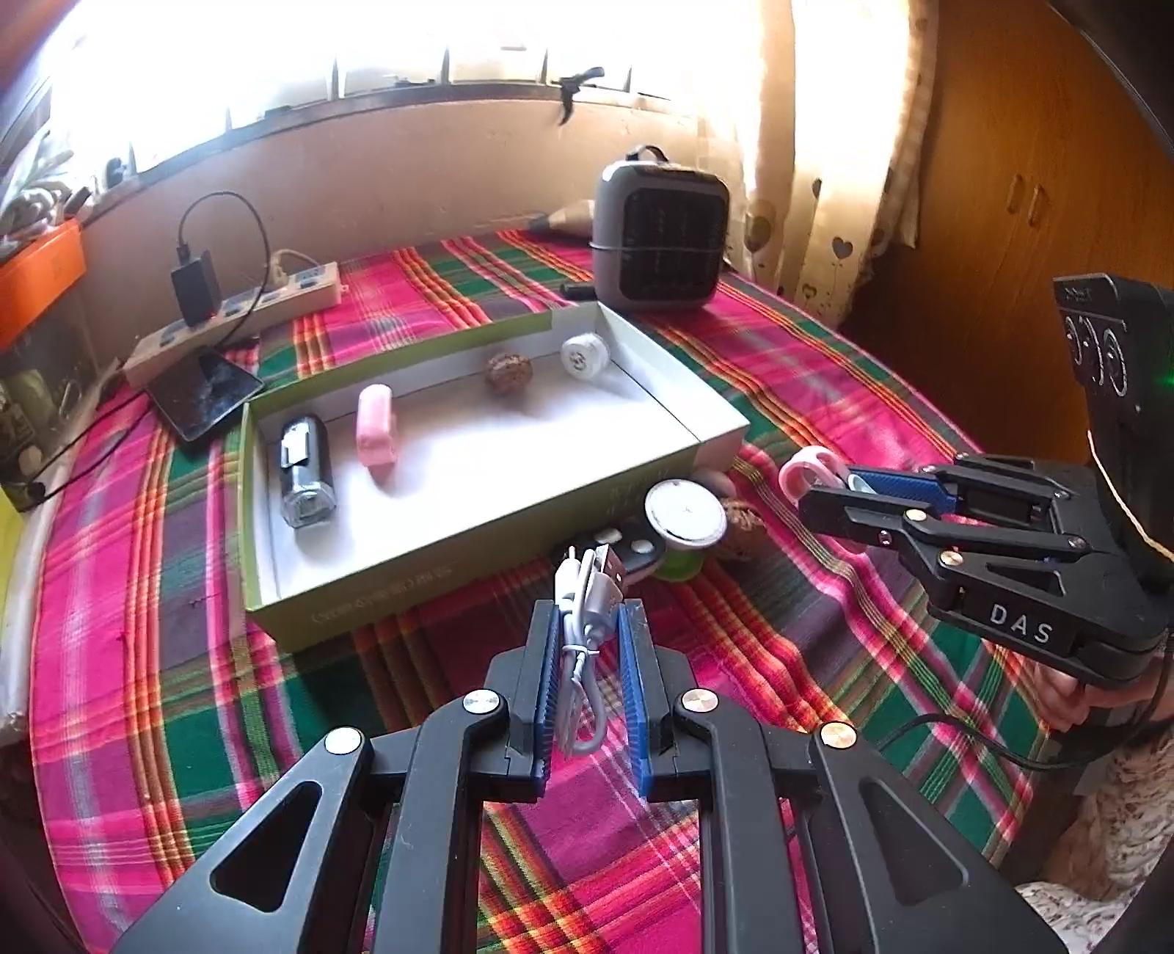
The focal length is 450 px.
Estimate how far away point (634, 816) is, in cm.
12.7
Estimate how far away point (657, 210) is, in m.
0.29
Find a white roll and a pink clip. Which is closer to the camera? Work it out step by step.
White roll: at (585, 354), depth ~ 26.8 cm
Pink clip: at (376, 434), depth ~ 20.7 cm
Compare the depths: 20.7 < 26.8
Closer to the camera: pink clip
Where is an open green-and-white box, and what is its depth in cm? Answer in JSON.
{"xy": [470, 566], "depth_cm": 17.3}
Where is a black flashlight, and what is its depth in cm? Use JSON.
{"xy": [305, 470], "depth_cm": 18.6}
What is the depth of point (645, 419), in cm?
26.4
